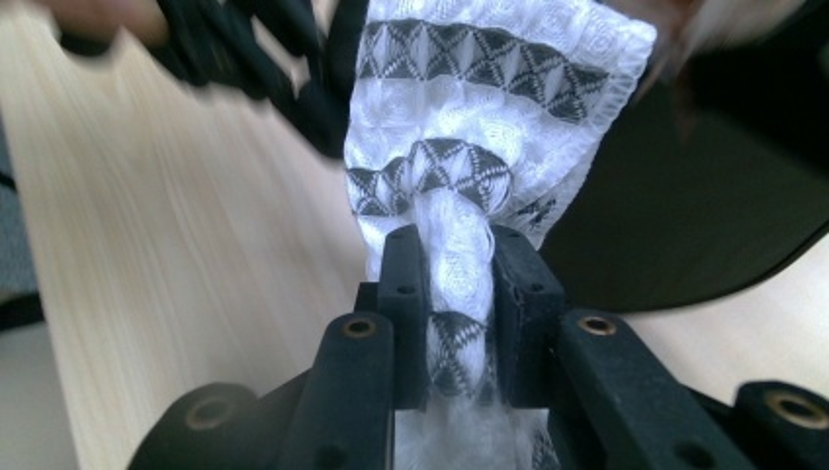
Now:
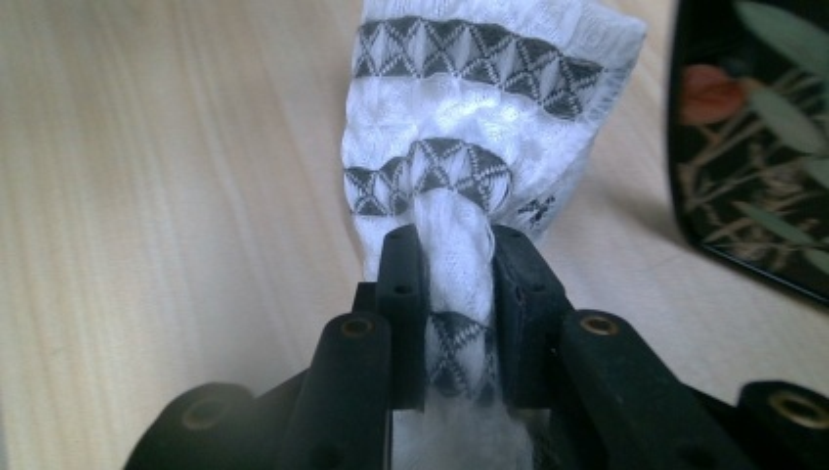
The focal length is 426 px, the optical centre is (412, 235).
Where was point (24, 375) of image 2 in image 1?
[77, 373]
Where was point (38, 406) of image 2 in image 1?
[87, 389]
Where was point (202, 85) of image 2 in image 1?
[178, 204]
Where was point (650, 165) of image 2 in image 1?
hidden
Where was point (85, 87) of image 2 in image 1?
[105, 210]
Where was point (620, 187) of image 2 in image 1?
hidden
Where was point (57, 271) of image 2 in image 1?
[94, 314]
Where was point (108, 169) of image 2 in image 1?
[123, 255]
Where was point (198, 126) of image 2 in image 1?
[177, 226]
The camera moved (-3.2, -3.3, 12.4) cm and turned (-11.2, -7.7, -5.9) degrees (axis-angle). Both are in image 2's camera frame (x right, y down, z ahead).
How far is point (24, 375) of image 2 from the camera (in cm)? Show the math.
Same point in image 1: (77, 373)
Lens distortion: small
Without the rotation = (77, 373) rotated by (11.2, 7.7, 5.9) degrees = (164, 250)
Disparity in x = 164 − 24 = 140 px
Pixels from centre = 164 − 412 = -248 px
Depth = (focal length × move right − pixels from centre × move ahead) / disparity = (426 × (-3.2) − (-248) × 12.4) / 140 = (-1363.2 − (-3075.2)) / 140 = 1712 / 140 = 12.2 cm
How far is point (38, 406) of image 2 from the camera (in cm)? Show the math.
Same point in image 1: (87, 389)
Lens distortion: small
Without the rotation = (87, 389) rotated by (11.2, 7.7, 5.9) degrees = (172, 264)
Disparity in y = 264 − 406 = -142 px
Pixels from centre = 264 − 235 = 29 px
Depth = (focal length × move down − pixels from centre × move ahead) / disparity = (426 × (-3.3) − 29 × 12.4) / (-142) = (-1405.8 − 359.6) / (-142) = -1765.4 / (-142) = 12.4 cm
